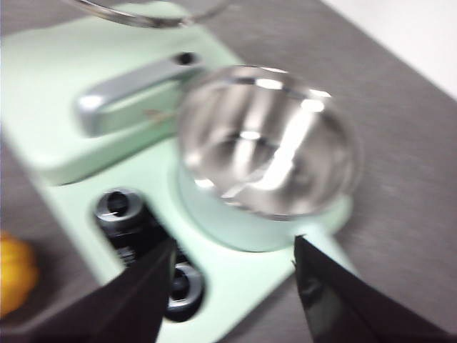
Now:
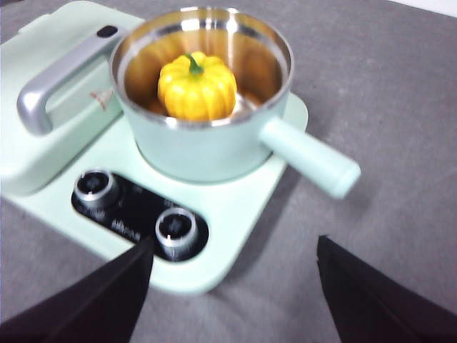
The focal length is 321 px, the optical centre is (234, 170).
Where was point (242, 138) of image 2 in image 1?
[272, 230]
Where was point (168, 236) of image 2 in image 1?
hidden
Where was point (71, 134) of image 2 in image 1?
[116, 144]
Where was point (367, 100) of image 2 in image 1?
[409, 210]
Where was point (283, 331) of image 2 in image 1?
out of view
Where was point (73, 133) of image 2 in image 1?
[119, 144]
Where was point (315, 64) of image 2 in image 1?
[373, 150]
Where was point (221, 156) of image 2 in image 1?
[245, 234]
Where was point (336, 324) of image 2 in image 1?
on the gripper
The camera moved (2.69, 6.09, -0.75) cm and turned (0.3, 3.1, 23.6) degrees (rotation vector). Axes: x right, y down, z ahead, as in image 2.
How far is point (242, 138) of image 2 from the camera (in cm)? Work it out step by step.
Same point in image 1: (272, 230)
Lens distortion: small
With the camera's turn undone = (272, 230) rotated by (-0.3, -3.1, -23.6) degrees = (276, 215)
Parallax in y = 215 − 138 = 77 px
Pixels from centre = 215 − 170 = 45 px
Depth = (focal length × move down − pixels from centre × move ahead) ÷ parallax = (321 × 6.09 − 45 × (-0.75)) ÷ 77 = (1954.89 − (-33.75)) ÷ 77 = 1988.64 ÷ 77 = 25.8 cm
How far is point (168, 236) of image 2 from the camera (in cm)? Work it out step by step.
Same point in image 1: hidden, so can't triangulate
Depth by eye ≈ 25.7 cm
